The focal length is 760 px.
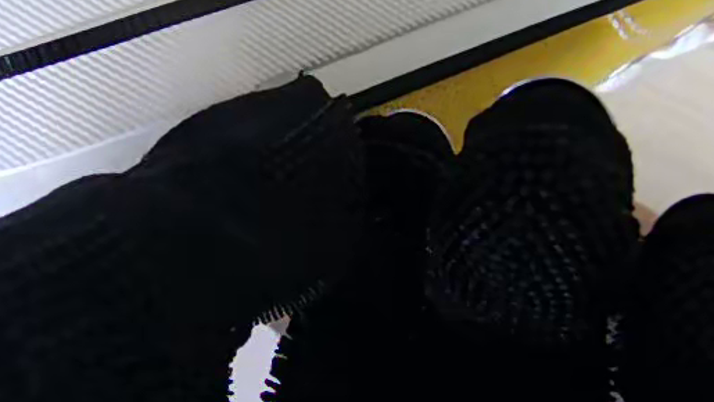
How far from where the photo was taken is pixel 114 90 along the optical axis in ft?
0.384

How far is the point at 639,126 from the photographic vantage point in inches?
16.31

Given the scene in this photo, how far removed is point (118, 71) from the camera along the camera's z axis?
0.116 metres

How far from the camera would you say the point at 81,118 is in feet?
0.383

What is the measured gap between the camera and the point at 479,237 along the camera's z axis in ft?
0.306

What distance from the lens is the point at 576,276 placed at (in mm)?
92

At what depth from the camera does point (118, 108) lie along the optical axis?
0.118 m

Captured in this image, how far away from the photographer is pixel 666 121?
391 mm

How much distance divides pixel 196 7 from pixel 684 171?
1.163 ft

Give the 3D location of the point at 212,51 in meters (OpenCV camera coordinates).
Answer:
(-0.024, -0.024, 0.121)

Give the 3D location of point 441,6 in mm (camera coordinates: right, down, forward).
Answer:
(14, -34, 134)

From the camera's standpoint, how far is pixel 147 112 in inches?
4.71

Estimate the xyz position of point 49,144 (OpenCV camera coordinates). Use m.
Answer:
(-0.049, -0.009, 0.116)
